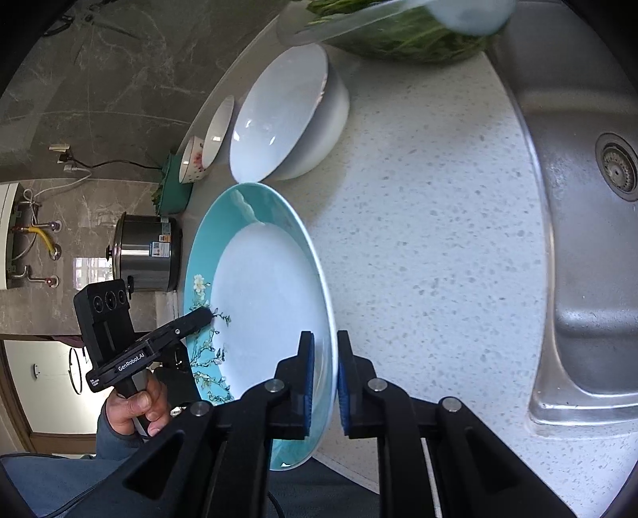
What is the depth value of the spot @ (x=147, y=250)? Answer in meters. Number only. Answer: 0.512
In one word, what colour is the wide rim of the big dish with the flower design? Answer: Turquoise
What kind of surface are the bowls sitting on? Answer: They are on a pale, speckled kitchen countertop.
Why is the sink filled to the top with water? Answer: The sink isn't filled with water; it looks empty.
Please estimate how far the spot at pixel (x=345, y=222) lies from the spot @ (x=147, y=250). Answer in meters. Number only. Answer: 0.570
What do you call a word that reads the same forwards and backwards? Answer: A palindrome
